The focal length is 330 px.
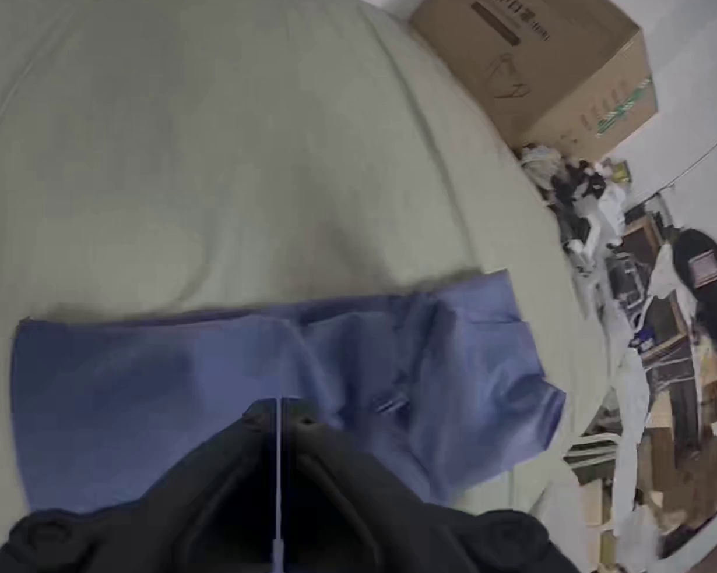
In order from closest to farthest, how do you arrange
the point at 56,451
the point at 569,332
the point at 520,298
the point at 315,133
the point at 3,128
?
1. the point at 56,451
2. the point at 3,128
3. the point at 315,133
4. the point at 520,298
5. the point at 569,332

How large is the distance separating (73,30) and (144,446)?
39.8 centimetres

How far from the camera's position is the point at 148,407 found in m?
0.135

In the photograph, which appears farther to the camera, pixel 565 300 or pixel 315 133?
pixel 565 300

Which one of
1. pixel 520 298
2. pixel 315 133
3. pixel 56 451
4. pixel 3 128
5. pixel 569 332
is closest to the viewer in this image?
pixel 56 451

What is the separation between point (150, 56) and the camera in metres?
0.225

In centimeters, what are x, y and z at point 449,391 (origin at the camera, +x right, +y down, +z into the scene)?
(6.9, 7.7, 23.6)

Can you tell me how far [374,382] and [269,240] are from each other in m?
0.122

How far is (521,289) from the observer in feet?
1.417

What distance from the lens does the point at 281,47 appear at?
1.166ft

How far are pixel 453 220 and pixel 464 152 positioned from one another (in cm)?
20.1

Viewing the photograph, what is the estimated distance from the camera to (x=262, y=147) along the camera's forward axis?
257 mm

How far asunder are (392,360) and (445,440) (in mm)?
74

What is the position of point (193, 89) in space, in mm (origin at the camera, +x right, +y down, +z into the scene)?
(-142, -182, 239)

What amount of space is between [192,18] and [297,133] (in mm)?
237

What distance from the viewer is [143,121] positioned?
19.7cm

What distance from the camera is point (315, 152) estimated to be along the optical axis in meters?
0.293

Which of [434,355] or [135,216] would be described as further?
[434,355]

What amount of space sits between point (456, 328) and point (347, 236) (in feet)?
0.372

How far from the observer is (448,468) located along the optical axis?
22.0cm

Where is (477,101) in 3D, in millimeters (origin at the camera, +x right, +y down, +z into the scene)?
(345, -482, 782)

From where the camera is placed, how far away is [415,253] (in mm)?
316

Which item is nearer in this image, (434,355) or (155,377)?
(155,377)
